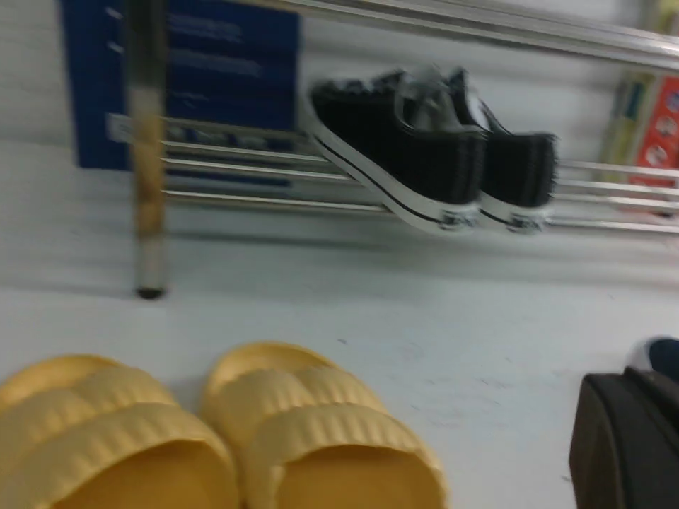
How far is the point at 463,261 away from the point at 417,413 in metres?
0.239

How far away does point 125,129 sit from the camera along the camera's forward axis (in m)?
0.641

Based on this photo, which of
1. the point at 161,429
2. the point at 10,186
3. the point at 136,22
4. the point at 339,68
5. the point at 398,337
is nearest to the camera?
the point at 161,429

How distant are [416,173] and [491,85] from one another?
12.91 inches

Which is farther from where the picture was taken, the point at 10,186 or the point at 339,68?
the point at 339,68

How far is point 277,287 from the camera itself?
0.528 meters

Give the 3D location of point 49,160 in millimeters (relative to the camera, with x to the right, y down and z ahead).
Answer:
(-289, -94, 661)

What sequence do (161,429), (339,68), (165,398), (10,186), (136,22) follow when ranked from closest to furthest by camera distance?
(161,429) < (165,398) < (136,22) < (10,186) < (339,68)

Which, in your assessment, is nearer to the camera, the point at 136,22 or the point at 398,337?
the point at 136,22

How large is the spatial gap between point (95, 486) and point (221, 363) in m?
0.098

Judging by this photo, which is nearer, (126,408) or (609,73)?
(126,408)

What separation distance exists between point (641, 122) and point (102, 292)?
632 mm

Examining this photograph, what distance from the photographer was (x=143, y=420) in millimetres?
287

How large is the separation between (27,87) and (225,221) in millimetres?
263

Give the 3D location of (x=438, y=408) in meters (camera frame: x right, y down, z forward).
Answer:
(0.068, 0.105, 0.430)

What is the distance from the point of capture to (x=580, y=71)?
0.765 meters

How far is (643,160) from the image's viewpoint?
0.782 metres

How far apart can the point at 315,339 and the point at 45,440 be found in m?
0.218

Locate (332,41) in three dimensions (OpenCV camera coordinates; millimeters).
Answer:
(-7, -229, 692)

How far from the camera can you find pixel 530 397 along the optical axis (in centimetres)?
45.8

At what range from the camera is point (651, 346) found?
467mm

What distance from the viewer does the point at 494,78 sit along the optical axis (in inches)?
29.56

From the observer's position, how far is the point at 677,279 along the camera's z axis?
2.249 ft
